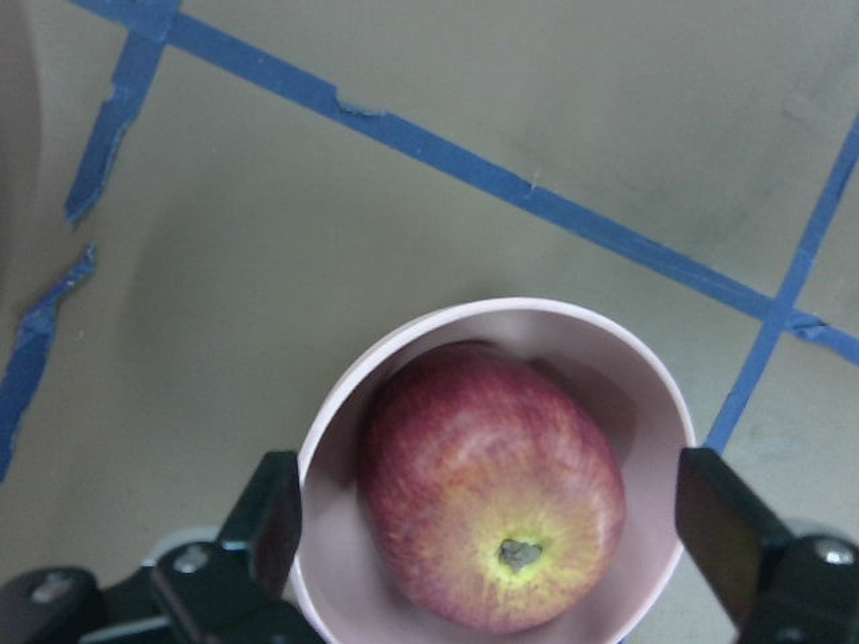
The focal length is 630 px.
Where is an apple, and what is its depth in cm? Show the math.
Position in the image: (490, 486)
Edges: (422, 354), (553, 617)
Size in the image = √((553 − 422)² + (617 − 354)²) = 294 px
Physical size ≈ 8.1 cm
Depth = focal length × physical size / size in the image = 630 × 8.1 / 294 = 17.4 cm
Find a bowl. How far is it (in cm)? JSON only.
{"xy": [346, 596], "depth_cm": 18.6}
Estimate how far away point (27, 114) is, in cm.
17.5
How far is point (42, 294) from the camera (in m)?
0.185
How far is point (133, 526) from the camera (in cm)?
20.5
